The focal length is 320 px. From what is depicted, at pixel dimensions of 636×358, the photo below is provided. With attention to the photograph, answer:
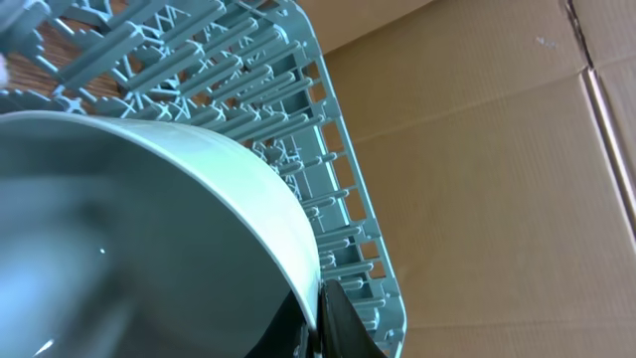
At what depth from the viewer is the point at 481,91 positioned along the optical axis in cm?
56.1

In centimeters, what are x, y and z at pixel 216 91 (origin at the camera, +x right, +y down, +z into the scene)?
(-11.1, -9.6, 36.2)

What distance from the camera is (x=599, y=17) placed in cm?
48.2

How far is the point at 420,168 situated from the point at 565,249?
0.260 m

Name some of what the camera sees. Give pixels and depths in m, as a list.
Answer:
- grey dish rack (333, 209): 0.487 m
- tilted white bowl (149, 219): 0.148 m

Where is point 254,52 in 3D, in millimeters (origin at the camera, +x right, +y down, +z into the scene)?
(-76, -157, 404)

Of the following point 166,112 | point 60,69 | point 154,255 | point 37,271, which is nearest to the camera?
point 37,271

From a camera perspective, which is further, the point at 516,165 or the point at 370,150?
the point at 370,150

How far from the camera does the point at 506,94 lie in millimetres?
543

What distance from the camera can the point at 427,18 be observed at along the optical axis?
590 millimetres

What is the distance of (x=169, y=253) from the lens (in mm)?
155

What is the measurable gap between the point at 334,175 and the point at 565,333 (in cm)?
45.1

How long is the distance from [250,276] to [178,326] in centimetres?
4.9

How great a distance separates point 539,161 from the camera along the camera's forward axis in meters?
0.523

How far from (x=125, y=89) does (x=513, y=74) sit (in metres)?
0.570

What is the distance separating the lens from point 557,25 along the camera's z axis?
50.5 cm

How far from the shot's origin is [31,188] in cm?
11.7

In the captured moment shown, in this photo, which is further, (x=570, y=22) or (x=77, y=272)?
(x=570, y=22)
